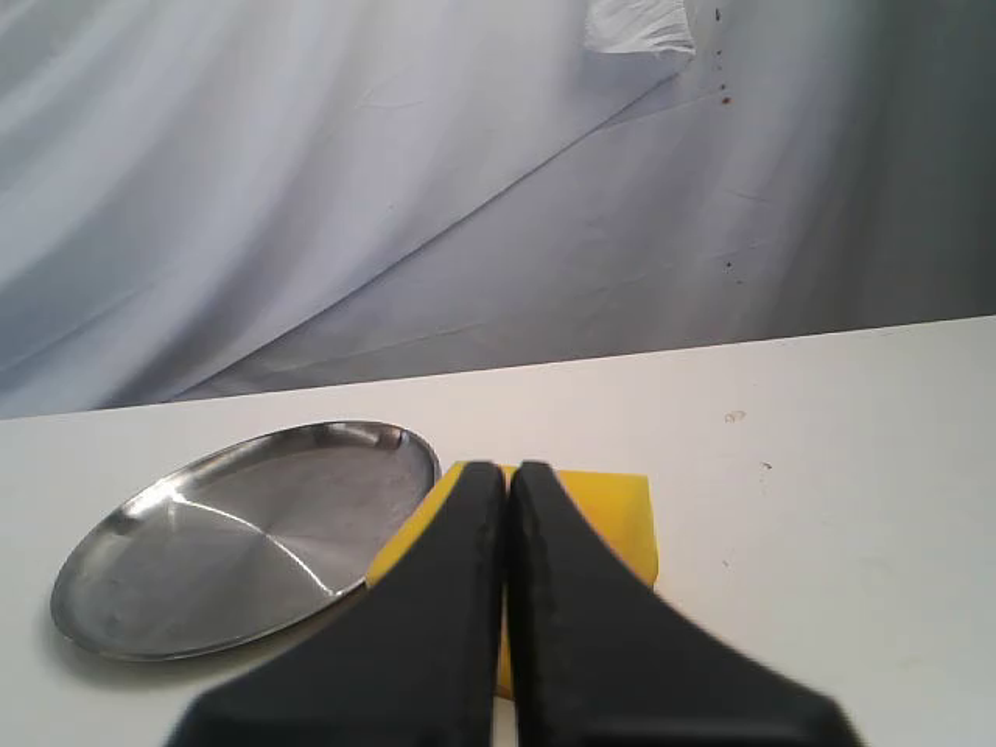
Q1. How much approach distance remains between the fingertips and the sponge @ column 620, row 514?
a) 9.2 in
b) 16.0 in
c) 27.8 in
d) 5.3 in
A1. a

Q2. What left-right shift would put the TCP in line with the sponge @ column 620, row 514?
a) 2.5 in left
b) 2.5 in right
A2. b

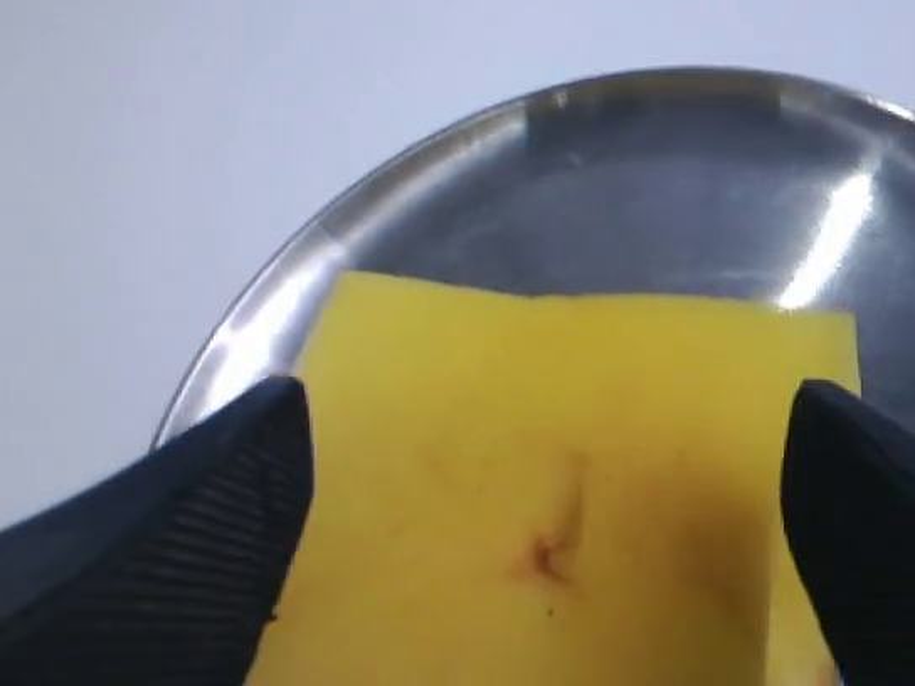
Q3. How much approach distance remains between the fingertips and the sponge @ column 572, row 367?
a) 3.9 in
b) 2.2 in
A3. b

Q4. What left-right shift would put the TCP in line with the sponge @ column 572, row 367 (inches)?
A4. 0.3 in right.

